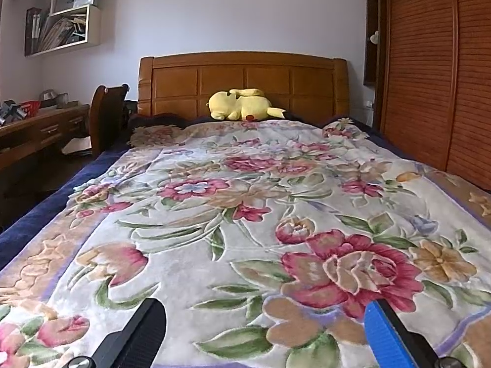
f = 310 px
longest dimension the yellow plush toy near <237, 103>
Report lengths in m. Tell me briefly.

Estimated 0.38 meters.

